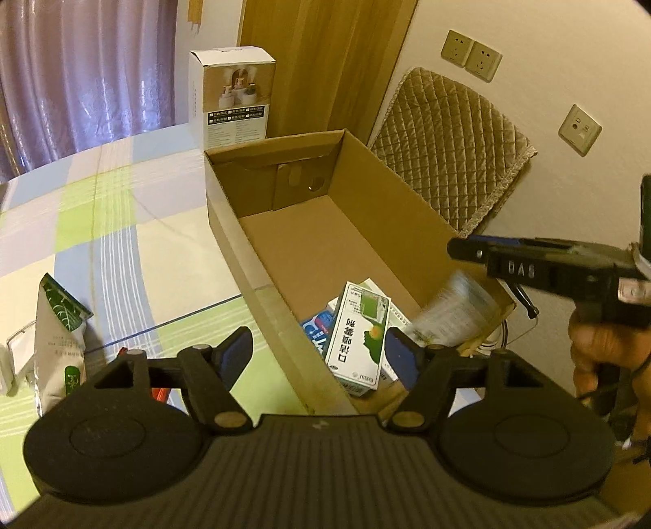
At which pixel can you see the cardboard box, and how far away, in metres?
(407, 227), 0.385 metres

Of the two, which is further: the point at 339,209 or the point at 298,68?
the point at 298,68

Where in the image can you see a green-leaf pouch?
(59, 337)

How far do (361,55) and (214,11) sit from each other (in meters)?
0.43

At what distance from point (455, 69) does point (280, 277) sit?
0.71m

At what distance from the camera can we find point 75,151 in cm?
107.6

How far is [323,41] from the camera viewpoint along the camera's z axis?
23.95 inches

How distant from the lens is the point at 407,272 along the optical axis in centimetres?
41.5

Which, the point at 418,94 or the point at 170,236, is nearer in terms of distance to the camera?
the point at 170,236

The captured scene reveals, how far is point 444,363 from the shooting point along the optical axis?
8.6 centimetres

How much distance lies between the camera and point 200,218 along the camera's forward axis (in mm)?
432

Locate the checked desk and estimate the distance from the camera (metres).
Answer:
(121, 227), 0.388 metres

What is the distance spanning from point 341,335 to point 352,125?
0.80m

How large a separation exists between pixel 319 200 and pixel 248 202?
5.11 inches

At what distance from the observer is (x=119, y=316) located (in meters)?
0.31

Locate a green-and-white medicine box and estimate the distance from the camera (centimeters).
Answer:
(358,337), 29.3 centimeters

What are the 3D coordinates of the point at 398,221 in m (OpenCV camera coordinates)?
(0.105, -0.051, 0.397)

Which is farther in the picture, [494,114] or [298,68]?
[298,68]

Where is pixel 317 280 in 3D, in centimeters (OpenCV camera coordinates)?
(-0.4, 2.8, 40.9)

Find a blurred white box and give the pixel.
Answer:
[452, 313]

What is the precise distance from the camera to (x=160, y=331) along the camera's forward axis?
0.31 metres

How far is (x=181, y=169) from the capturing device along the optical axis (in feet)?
1.61
